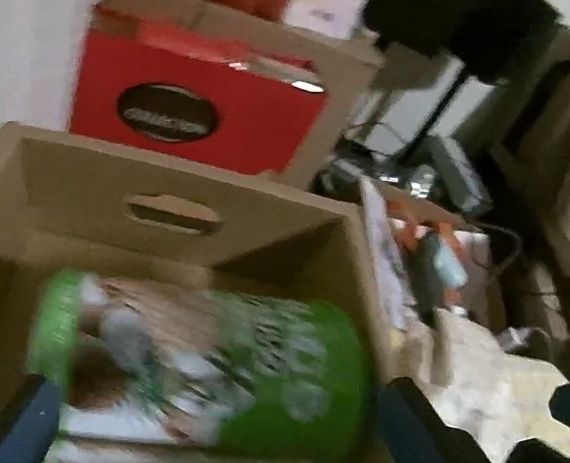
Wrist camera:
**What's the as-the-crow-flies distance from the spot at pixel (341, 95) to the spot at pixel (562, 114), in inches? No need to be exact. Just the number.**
26

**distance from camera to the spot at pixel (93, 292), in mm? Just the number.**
179

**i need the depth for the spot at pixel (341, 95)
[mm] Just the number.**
612

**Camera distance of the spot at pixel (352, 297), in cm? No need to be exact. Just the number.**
27

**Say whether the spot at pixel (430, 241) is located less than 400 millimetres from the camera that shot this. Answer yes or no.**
no

